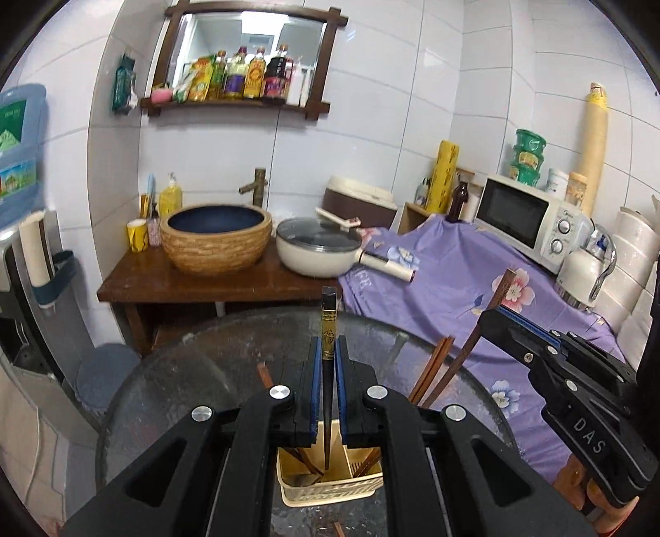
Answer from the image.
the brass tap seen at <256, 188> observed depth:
91.0 centimeters
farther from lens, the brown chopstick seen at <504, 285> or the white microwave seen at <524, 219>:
the white microwave
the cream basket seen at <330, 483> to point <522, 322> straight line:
20.1 centimeters
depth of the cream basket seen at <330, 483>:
17.1 centimeters
